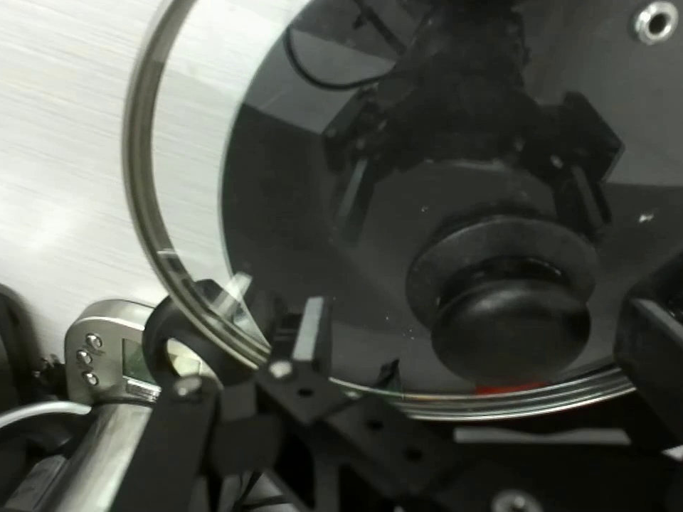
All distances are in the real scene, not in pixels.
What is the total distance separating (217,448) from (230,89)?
234 millimetres

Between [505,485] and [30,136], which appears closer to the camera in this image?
[505,485]

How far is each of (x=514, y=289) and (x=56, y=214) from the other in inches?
13.71

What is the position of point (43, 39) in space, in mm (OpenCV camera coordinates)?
(-167, -122, 306)

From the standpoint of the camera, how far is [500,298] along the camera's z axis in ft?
0.473

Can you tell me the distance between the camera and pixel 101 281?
41.4 centimetres

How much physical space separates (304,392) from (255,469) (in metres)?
0.023

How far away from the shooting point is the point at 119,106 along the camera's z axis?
12.64 inches

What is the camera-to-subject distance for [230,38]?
0.917ft

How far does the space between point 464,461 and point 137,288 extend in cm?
37.1

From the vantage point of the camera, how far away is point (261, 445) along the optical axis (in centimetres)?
11.4

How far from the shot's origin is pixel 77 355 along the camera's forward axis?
437 millimetres

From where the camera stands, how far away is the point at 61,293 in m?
0.432

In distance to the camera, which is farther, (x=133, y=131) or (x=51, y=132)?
(x=51, y=132)

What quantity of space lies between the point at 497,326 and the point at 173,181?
257 mm

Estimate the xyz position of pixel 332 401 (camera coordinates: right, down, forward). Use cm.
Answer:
(-0.2, 2.9, 10.3)

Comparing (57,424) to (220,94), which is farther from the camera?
(57,424)

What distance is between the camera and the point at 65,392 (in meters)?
0.487

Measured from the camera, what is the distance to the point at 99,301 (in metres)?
0.427

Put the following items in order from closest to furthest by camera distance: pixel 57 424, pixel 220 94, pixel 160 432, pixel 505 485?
pixel 505 485, pixel 160 432, pixel 220 94, pixel 57 424

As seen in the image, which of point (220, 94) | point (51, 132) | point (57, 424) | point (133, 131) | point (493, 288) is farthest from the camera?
point (57, 424)

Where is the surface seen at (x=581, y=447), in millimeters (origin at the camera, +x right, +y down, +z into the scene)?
(43, 34, 91)
